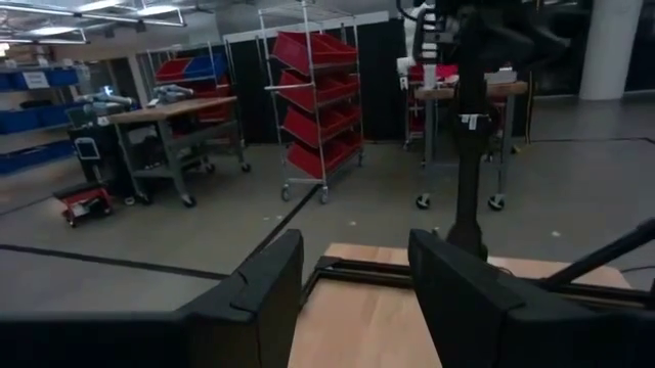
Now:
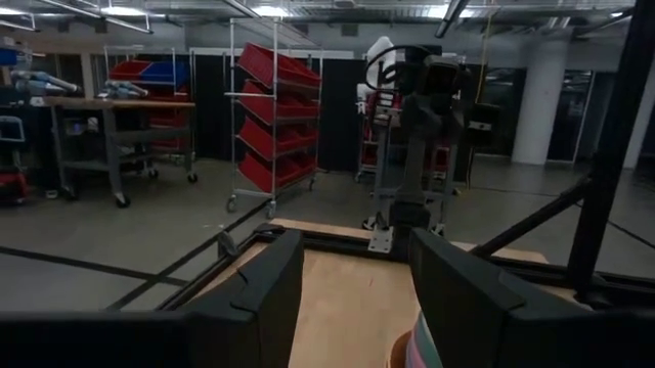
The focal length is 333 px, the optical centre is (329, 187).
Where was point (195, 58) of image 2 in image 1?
[230, 47]
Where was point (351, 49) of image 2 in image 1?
[386, 8]
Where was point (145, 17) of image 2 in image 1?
[178, 12]
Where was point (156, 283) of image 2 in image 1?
hidden
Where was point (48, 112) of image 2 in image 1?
[113, 129]
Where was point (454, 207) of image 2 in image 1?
[514, 168]
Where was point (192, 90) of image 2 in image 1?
[232, 79]
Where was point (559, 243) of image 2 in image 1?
[642, 201]
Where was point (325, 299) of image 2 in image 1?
[392, 352]
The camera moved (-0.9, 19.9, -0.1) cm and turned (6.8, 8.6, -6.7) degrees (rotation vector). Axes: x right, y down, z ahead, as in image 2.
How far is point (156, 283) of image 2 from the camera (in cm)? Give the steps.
Same point in image 1: hidden, so can't triangulate
Depth by eye ≈ 189.4 cm
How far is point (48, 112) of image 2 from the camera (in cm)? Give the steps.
Same point in image 1: (113, 129)
Lens distortion: small
With the camera's turn undone = (113, 129) rotated by (-6.8, -8.6, 6.7) degrees = (46, 134)
Parallax in y = 134 − 112 = 22 px
Pixels from centre = 134 − 187 = -53 px
Depth = (focal length × move down − pixels from centre × move ahead) / parallax = (333 × 19.9 − (-53) × (-0.1)) / 22 = (6626.7 − 5.3) / 22 = 6621.4 / 22 = 301.0 cm
